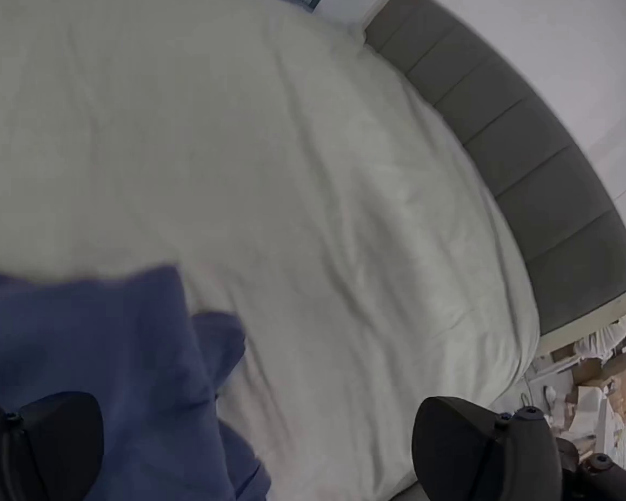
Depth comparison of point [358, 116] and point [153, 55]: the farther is point [358, 116].
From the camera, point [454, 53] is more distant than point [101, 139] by 20 inches.
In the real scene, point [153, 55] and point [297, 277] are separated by 12 inches, point to point.
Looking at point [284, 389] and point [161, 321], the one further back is point [284, 389].
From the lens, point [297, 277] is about 10 inches away.
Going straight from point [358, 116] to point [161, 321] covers 18 inches.
